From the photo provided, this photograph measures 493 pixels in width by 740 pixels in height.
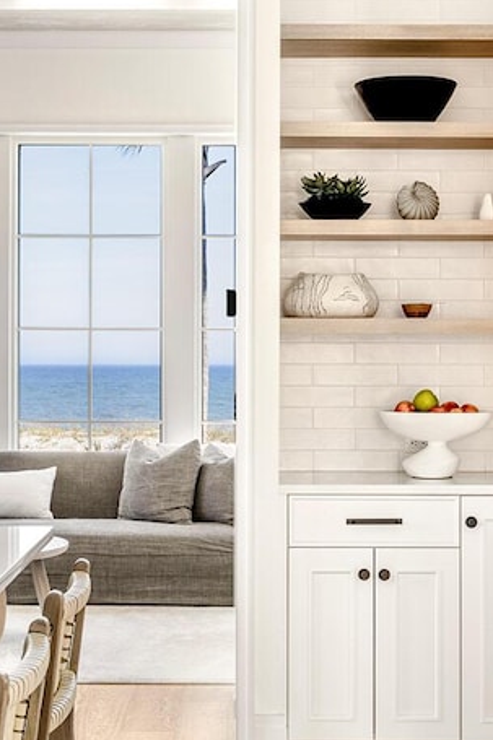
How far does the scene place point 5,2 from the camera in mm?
5039

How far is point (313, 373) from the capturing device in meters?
4.34

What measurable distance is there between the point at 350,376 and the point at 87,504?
2.95m

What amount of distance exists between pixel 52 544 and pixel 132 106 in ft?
14.9

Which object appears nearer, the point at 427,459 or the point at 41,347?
the point at 427,459

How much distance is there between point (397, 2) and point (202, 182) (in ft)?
10.3

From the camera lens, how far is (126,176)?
292 inches

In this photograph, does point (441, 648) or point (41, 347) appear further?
point (41, 347)

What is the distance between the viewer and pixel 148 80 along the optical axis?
7.17 m

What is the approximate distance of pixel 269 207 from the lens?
151 inches

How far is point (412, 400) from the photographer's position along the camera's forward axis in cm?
432

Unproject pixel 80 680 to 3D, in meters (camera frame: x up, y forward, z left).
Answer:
(-1.17, 4.93, 0.63)

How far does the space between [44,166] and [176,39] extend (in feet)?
3.47

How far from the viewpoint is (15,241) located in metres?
7.27

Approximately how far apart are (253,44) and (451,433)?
4.38ft

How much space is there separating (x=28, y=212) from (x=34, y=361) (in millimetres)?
899

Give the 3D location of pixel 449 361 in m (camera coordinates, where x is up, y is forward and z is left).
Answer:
(0.03, 4.36, -0.67)

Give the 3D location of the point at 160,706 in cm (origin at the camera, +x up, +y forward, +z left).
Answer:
(-119, 464, 31)

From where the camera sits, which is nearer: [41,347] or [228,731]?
[228,731]

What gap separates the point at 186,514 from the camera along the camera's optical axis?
22.1ft

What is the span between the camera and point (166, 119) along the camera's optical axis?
7.16 metres
